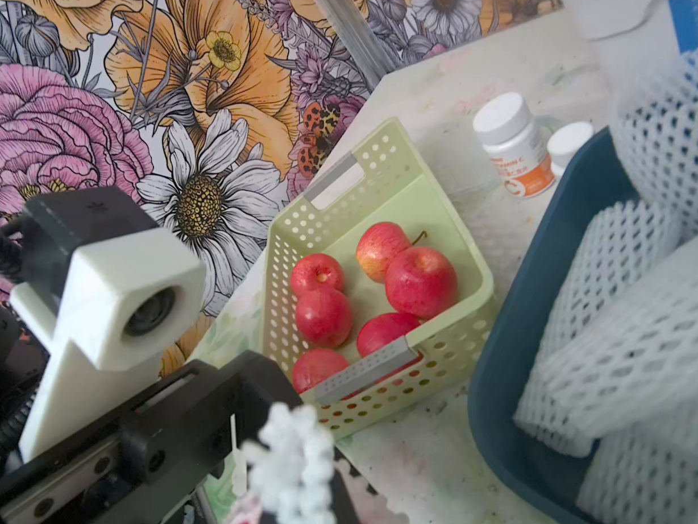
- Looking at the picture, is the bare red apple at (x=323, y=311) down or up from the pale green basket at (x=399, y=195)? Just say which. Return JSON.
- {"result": "down"}
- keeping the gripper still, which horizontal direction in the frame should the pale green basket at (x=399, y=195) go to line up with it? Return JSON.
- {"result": "left"}
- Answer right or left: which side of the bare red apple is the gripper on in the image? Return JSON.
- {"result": "left"}
